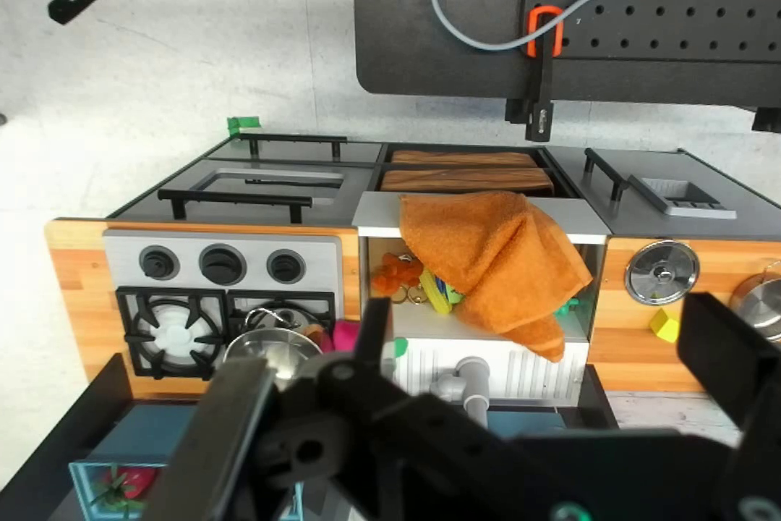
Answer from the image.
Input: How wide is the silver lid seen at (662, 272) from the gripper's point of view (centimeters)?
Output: about 9.8 cm
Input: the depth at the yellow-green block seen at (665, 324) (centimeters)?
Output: about 75.1 cm
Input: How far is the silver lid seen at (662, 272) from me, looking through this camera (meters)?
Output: about 0.731 m
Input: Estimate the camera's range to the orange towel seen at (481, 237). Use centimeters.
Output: about 69.6 cm
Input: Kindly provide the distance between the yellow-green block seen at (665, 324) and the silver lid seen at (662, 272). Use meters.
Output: about 0.078 m
